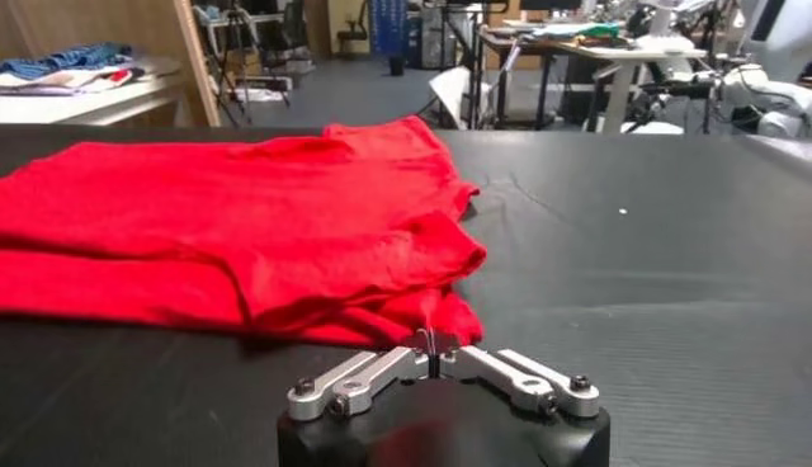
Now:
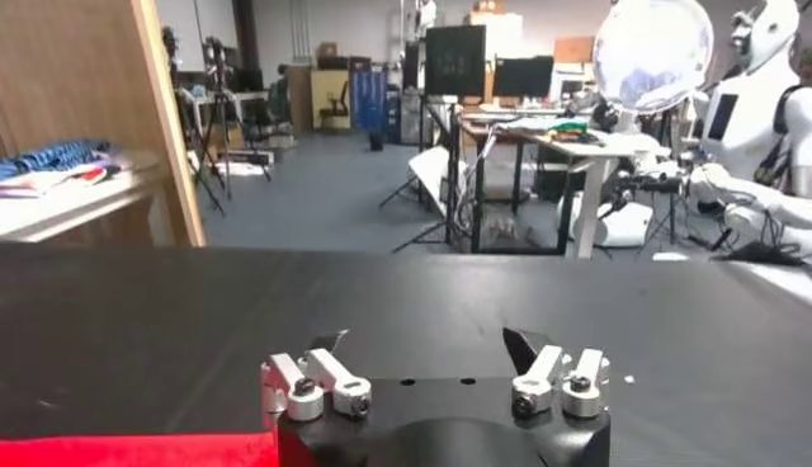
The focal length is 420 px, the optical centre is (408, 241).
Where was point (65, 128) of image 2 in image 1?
[86, 37]
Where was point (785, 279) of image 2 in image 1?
[797, 146]
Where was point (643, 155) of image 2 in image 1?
[675, 57]
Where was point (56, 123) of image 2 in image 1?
[77, 32]
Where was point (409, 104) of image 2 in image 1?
[430, 23]
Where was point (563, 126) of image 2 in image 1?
[592, 30]
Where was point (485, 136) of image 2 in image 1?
[508, 48]
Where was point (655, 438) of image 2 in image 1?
[637, 246]
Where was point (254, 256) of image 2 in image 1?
[277, 132]
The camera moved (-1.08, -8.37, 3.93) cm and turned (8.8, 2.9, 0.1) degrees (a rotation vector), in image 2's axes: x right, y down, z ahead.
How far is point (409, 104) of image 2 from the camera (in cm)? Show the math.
Same point in image 1: (430, 23)
Lens distortion: small
With the camera's turn undone = (430, 23) rotated by (-8.8, -2.9, -0.1) degrees = (408, 100)
Parallax in y = 100 − 104 = -4 px, too small to triangulate
Depth ≈ 618.6 cm
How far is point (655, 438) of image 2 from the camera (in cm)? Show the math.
Same point in image 1: (637, 246)
Lens distortion: small
With the camera's turn undone = (637, 246) rotated by (-8.8, -2.9, -0.1) degrees = (613, 310)
Parallax in y = 310 − 438 = -128 px
Pixels from centre = 310 − 241 = 69 px
Depth = (focal length × move down − pixels from centre × move ahead) / parallax = (420 × (-8.37) − 69 × 3.93) / (-128) = (-3515.4 − 271.17) / (-128) = -3786.57 / (-128) = 29.6 cm
